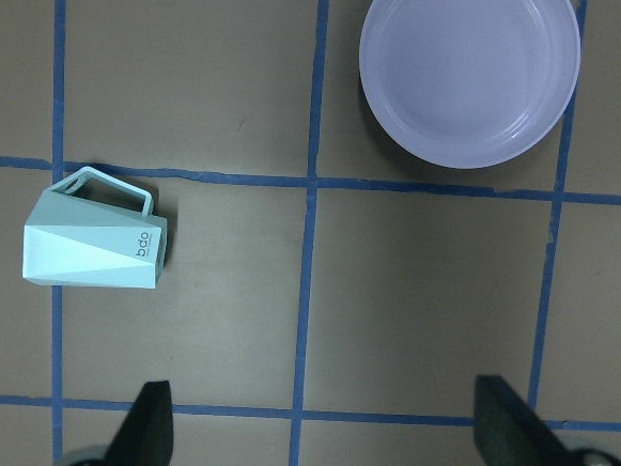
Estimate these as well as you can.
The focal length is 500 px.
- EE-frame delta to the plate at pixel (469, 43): right: 159 millimeters, up: 179 millimeters, forward: 324 millimeters
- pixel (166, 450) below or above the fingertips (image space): below
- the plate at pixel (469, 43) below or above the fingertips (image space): above
